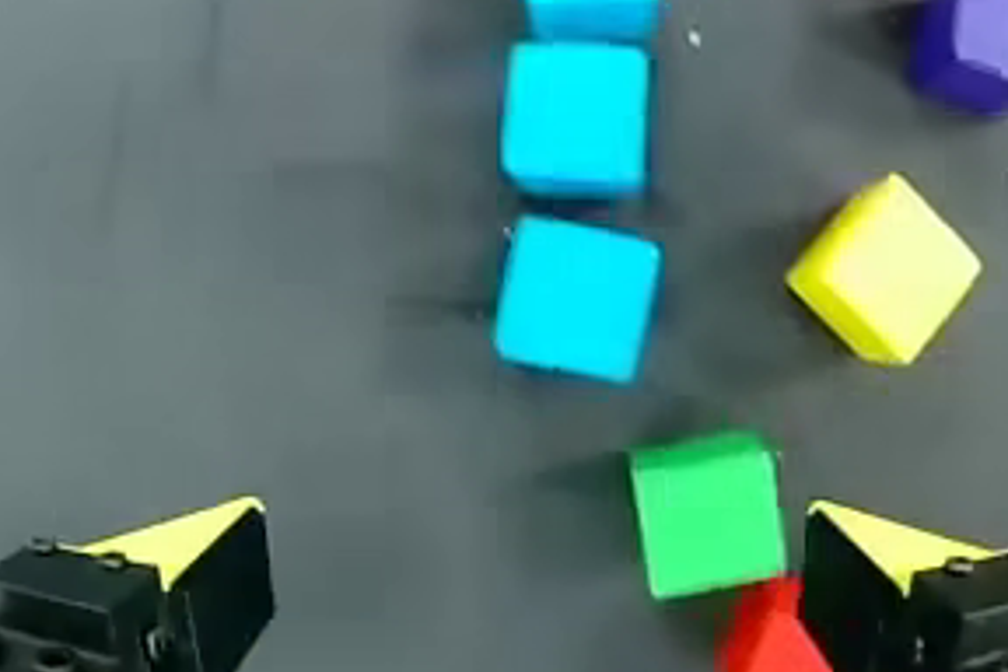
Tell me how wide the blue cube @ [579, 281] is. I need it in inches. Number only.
1.2
